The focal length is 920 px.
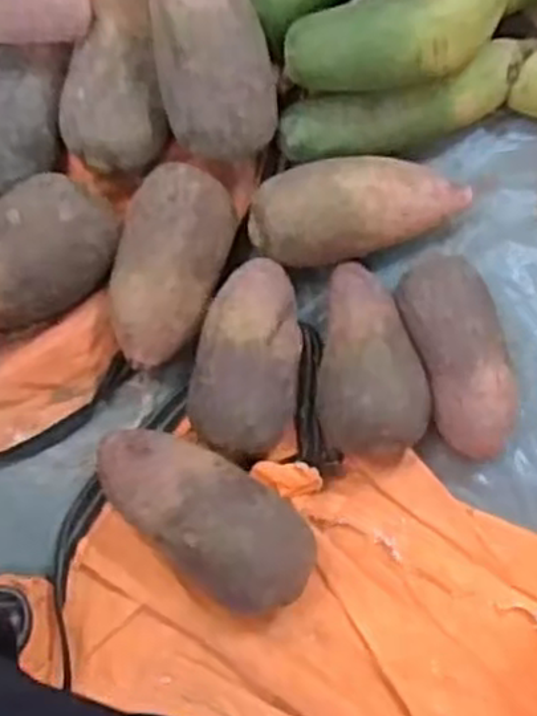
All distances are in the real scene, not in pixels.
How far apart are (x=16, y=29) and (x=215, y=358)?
247 mm

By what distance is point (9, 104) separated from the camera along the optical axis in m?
0.664

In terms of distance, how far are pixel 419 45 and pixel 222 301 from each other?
215 millimetres

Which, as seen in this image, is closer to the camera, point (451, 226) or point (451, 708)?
point (451, 708)

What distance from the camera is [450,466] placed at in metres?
0.681

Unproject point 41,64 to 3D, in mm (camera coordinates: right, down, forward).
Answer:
(-155, -203, 698)

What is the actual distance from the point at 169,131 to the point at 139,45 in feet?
0.192

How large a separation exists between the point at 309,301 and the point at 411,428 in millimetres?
134

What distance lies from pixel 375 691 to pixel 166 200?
0.375 metres

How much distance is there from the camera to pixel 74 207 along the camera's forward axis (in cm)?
64.0

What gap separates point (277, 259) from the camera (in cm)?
66.0

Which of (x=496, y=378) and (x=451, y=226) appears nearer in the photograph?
(x=496, y=378)

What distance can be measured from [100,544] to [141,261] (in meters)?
0.201

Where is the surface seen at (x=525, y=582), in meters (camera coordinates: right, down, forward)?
(0.192, 0.169, 0.660)

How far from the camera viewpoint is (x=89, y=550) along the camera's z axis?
670mm

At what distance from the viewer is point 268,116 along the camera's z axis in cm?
65.5

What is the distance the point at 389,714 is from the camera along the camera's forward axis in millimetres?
644

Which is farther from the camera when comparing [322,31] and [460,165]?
[460,165]

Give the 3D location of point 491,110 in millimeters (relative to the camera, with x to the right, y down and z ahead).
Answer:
(171, -187, 705)

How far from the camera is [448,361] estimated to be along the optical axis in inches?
25.39

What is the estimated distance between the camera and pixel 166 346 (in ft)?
2.143
